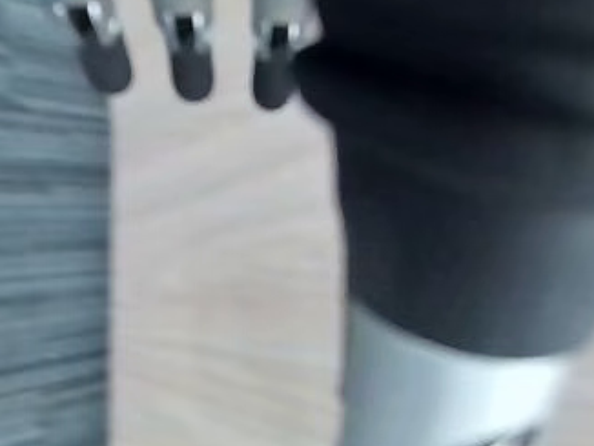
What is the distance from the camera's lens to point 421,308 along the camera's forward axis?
0.064m

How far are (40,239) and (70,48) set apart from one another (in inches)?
9.58

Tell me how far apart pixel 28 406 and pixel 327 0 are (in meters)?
0.641

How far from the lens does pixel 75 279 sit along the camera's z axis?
637mm

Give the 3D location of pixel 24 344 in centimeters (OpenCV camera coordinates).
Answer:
(-29.5, 13.1, 58.8)

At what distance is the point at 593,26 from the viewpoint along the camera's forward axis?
0.139 feet

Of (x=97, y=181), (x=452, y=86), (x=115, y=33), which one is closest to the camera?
(x=452, y=86)

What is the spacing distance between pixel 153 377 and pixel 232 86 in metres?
0.335

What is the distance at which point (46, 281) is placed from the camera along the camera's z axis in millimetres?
614

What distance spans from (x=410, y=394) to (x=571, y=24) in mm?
47

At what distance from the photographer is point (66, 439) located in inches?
23.85

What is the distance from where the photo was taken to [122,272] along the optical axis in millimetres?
661

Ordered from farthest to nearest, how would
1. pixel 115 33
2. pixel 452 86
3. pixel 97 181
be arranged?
pixel 97 181 → pixel 115 33 → pixel 452 86

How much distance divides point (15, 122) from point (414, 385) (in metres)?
0.652

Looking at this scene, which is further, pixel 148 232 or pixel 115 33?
pixel 148 232

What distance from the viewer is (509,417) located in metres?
0.069

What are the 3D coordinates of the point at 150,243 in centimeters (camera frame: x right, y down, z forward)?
(-16.9, 2.1, 62.5)

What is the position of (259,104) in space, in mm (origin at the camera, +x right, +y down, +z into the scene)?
(-11, -35, 161)

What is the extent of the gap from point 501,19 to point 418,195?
18mm

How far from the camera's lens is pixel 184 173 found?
581mm

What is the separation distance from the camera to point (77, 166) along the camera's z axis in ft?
2.156

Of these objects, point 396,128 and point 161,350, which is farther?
point 161,350

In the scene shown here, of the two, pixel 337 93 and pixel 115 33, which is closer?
pixel 337 93
